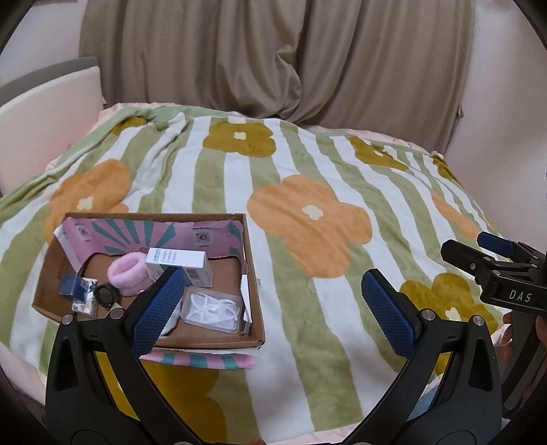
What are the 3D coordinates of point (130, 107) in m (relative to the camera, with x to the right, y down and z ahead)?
(-0.507, -0.357, 0.548)

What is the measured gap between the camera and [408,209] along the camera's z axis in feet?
1.62

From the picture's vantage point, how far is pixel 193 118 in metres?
0.76

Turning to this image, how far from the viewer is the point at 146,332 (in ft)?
0.20

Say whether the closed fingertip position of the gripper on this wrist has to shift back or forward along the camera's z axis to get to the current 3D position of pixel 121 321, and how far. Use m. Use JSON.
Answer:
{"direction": "back", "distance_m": 0.074}

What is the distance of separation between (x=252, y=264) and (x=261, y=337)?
8.3 centimetres

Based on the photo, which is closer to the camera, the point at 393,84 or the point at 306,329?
the point at 306,329

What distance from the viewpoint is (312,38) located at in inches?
26.97

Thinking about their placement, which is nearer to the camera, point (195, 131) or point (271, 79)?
point (195, 131)

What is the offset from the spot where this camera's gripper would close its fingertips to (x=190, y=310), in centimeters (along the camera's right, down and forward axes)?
(-11.5, 10.7, 12.1)

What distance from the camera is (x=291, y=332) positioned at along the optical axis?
27.1 centimetres

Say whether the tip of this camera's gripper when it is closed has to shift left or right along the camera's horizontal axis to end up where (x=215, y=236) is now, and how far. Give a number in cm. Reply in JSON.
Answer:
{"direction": "left", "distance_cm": 8.3}

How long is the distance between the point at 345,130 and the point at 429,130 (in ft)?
2.17

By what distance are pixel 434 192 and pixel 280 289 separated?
0.59 m

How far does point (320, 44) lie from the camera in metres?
0.70

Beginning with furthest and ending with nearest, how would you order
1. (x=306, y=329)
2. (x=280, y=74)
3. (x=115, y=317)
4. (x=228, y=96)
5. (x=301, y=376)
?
1. (x=228, y=96)
2. (x=280, y=74)
3. (x=306, y=329)
4. (x=301, y=376)
5. (x=115, y=317)

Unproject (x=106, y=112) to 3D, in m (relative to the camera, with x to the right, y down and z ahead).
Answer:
(-0.695, -0.400, 0.596)

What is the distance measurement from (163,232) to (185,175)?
0.846 ft

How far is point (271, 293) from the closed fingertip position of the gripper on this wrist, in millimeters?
208

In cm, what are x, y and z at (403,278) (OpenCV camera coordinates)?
(27.3, 14.5, 36.3)

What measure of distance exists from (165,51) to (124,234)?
0.92 m

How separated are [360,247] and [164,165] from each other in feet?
1.73

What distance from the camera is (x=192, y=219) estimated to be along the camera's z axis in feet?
0.87

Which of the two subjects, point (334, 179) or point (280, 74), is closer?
point (334, 179)

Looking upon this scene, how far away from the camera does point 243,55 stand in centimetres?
73.7

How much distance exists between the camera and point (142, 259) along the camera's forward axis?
0.825 feet

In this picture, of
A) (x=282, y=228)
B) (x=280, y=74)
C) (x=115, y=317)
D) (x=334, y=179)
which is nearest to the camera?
(x=115, y=317)
